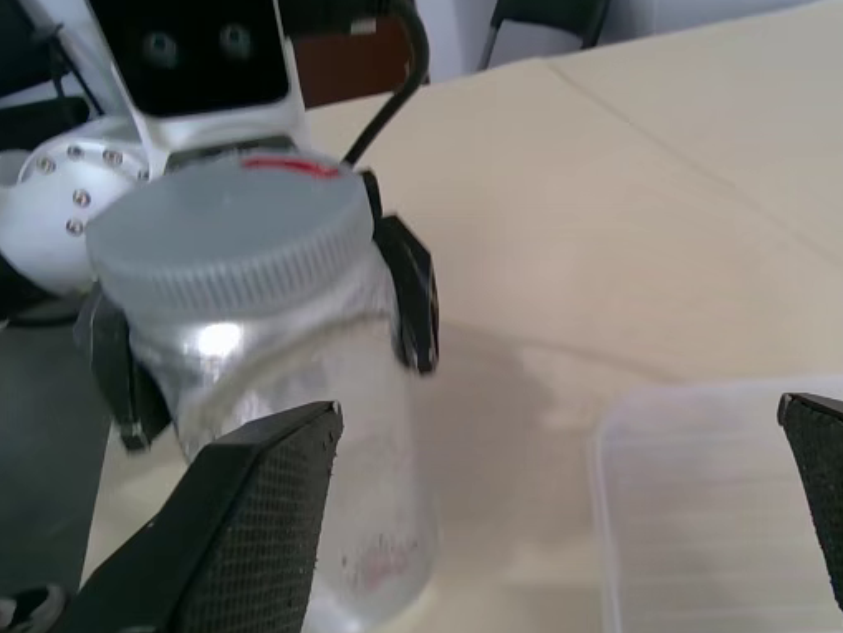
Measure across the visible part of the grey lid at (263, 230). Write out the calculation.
Real size ~ 5.0 cm
Edges: (91, 259), (370, 213)
Size in the image = sqrt((370 - 91)**2 + (259 - 213)**2) = 283 px
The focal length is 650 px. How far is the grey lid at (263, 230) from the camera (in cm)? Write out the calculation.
Depth = focal length * real size / size in the image = 650 * 5.0 / 283 = 11.5 cm
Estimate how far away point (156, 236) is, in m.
0.118
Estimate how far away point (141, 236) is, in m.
0.118
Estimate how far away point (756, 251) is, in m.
0.377
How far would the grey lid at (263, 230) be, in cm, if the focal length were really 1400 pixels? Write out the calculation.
Depth = focal length * real size / size in the image = 1400 * 5.0 / 283 = 24.7 cm
